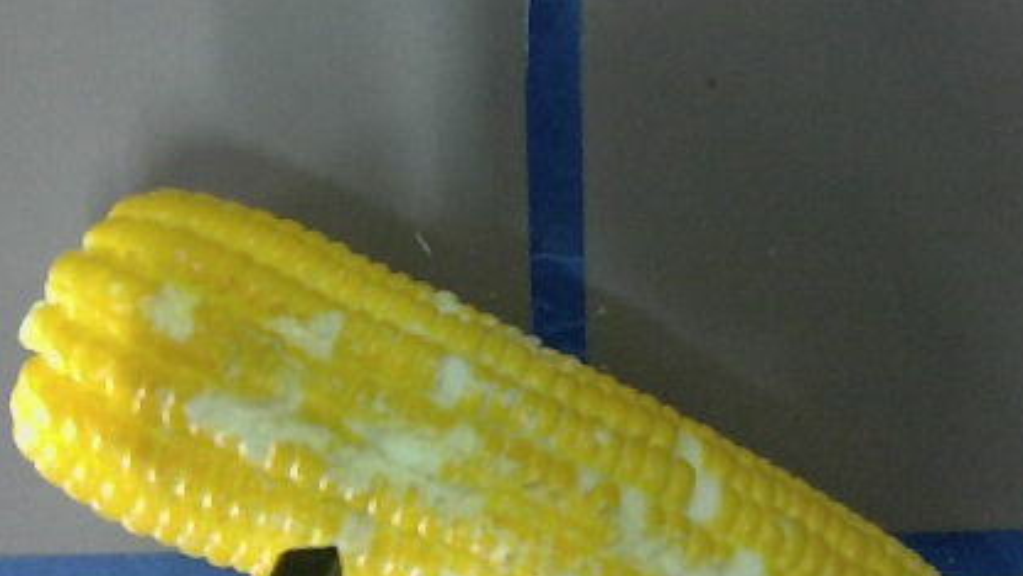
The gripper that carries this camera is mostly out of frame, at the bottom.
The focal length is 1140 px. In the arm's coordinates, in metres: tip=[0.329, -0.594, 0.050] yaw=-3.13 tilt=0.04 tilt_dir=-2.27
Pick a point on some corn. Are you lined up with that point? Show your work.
Corn: at (247, 392)
Where the gripper would land: (676, 537)
Error right in the image ≈ -0.061 m
Error up in the image ≈ 0.025 m
Image right, in the arm's axes = (cos(yaw), sin(yaw)) = (cos(-3.13), sin(-3.13)) = (-1.000, -0.012)
Image up, in the arm's axes = (-sin(yaw), cos(yaw)) = (0.012, -1.000)
Move = error right · image right + error up · image up = -0.061 · (-1.000, -0.012) + 0.025 · (0.012, -1.000) = (0.061, -0.024) m
Goal = tip + move = (0.329, -0.594) + (0.061, -0.024) = (0.390, -0.618) m
Length of the move = √(0.061² + (-0.024)²) = 0.066 m
Lined up (within 0.02 m)? 0.066 ≥ 0.02, so no
